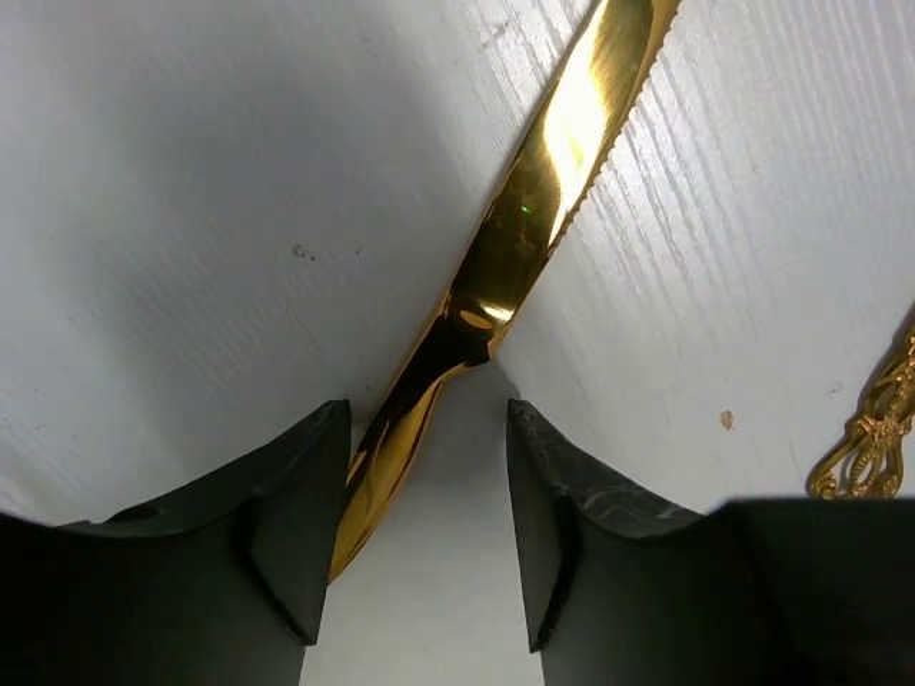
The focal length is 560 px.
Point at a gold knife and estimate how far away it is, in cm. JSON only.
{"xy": [592, 92], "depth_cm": 11.6}
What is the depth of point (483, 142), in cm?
12.1
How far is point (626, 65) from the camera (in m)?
0.114
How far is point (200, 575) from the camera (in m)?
0.062
